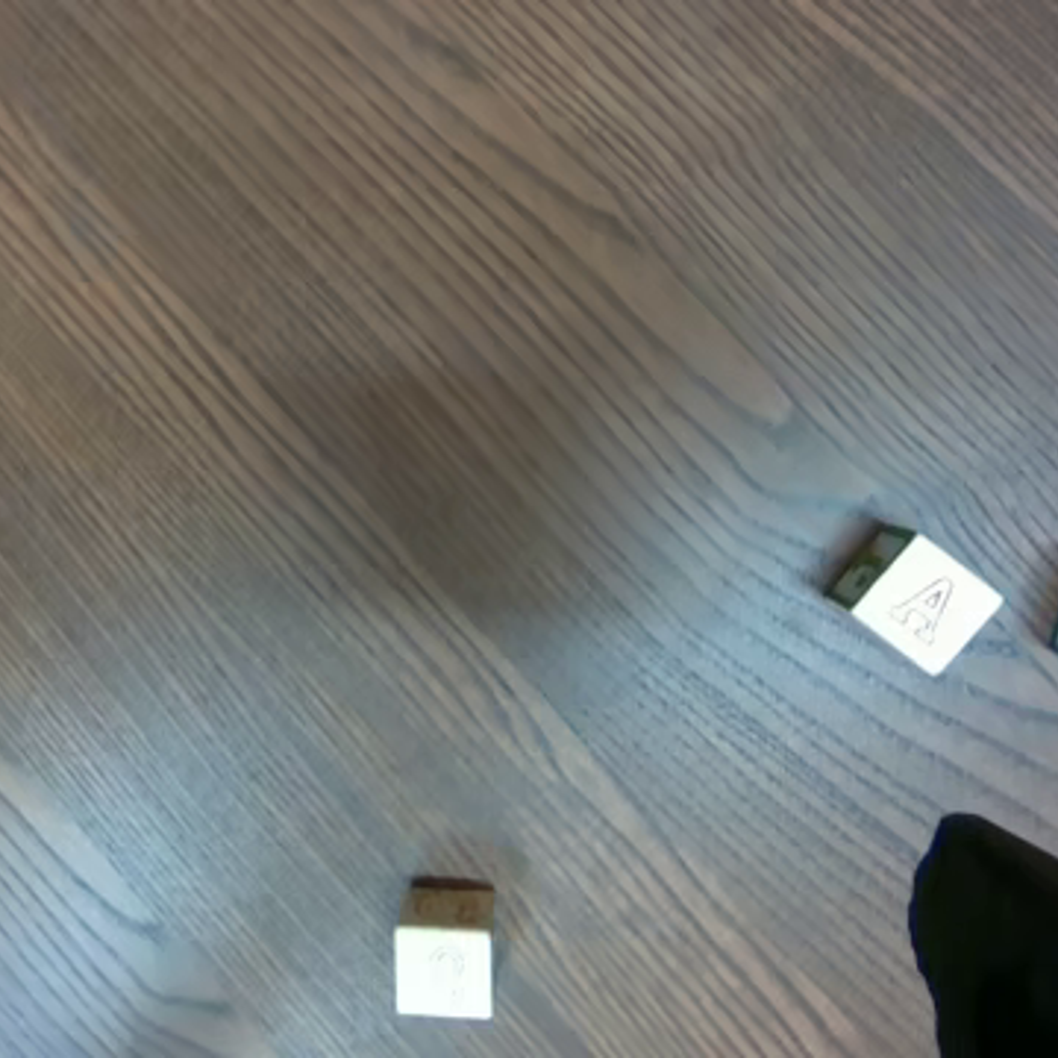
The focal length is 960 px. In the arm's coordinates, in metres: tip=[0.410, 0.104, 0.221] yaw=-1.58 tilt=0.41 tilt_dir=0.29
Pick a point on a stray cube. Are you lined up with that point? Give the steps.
Stray cube: pixel (906, 589)
Going straight down, the gripper lands at: (486, 588)
Gap right in the picture ≈ 0.121 m
Gap up in the picture ≈ 0.007 m
Picture right, in the arm's axes = (cos(yaw), sin(yaw)) = (cos(-1.58), sin(-1.58)) = (-0.009, -1.000)
Picture up, in the arm's axes = (-sin(yaw), cos(yaw)) = (1.000, -0.009)
Move = gap right × picture right + gap up × picture up = 0.121 × (-0.009, -1.000) + 0.007 × (1.000, -0.009) = (0.006, -0.121) m
Goal = tip + move = (0.410, 0.104) + (0.006, -0.121) = (0.416, -0.017) m
Distance to move = √(0.006² + (-0.121)²) = 0.121 m
Lined up (within 0.02 m)? 0.121 ≥ 0.02, so no
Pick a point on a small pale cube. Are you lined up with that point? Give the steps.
Small pale cube: pixel (442, 938)
Going straight down, the gripper lands at: (486, 588)
Gap right in the picture ≈ -0.011 m
Gap up in the picture ≈ -0.109 m
Picture right, in the arm's axes = (cos(yaw), sin(yaw)) = (cos(-1.58), sin(-1.58)) = (-0.009, -1.000)
Picture up, in the arm's axes = (-sin(yaw), cos(yaw)) = (1.000, -0.009)
Move = gap right × picture right + gap up × picture up = -0.011 × (-0.009, -1.000) + (-0.109) × (1.000, -0.009) = (-0.109, 0.012) m
Goal = tip + move = (0.410, 0.104) + (-0.109, 0.012) = (0.301, 0.116) m
Distance to move = √((-0.109)² + 0.012²) = 0.110 m
Lined up (within 0.02 m)? 0.110 ≥ 0.02, so no
